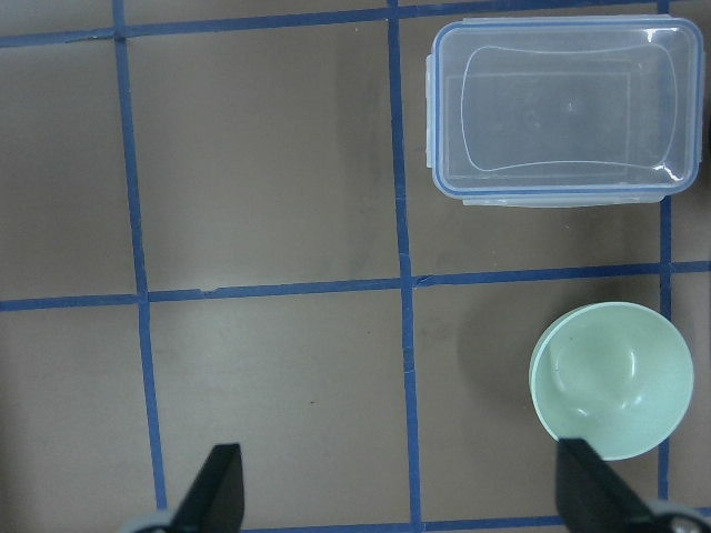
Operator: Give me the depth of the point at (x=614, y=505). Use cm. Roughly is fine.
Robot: approx. 11 centimetres
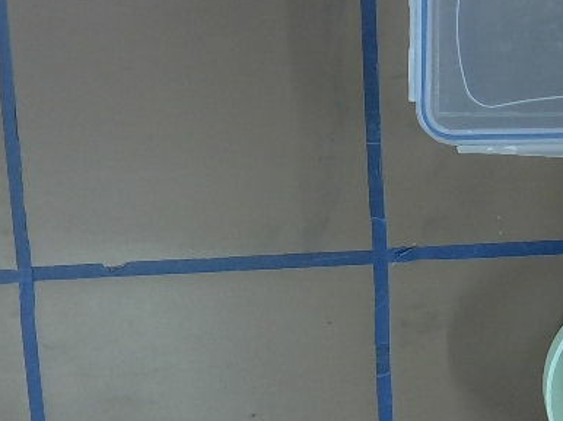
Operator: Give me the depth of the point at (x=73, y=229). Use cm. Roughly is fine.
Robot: approx. 48 centimetres
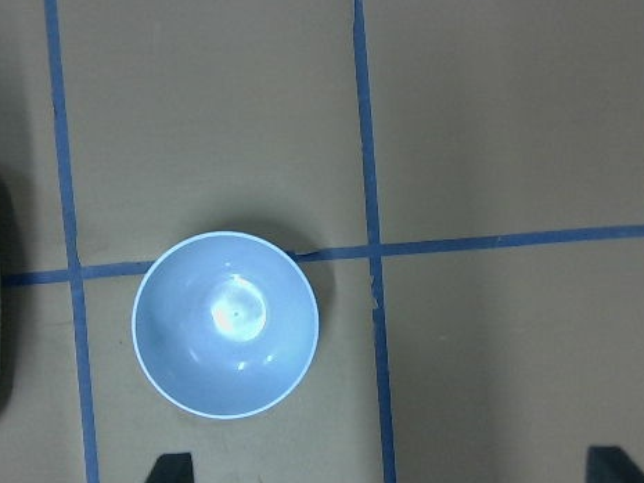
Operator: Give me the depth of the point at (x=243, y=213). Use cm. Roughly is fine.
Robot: approx. 52 centimetres
